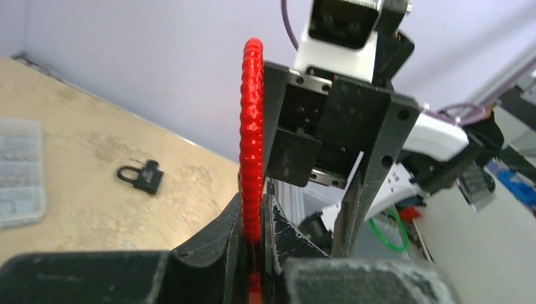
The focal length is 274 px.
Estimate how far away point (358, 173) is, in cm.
18.9
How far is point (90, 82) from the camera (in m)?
0.716
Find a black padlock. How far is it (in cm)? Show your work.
Position in the image: (141, 177)
Opposite edges: (123, 165), (160, 181)
Size in the image = √((160 - 123)² + (181 - 165)²) = 40 px
Physical size ≈ 8.8 cm
Depth = focal length × physical size / size in the image = 274 × 8.8 / 40 = 60.3 cm
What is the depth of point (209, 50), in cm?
66.1
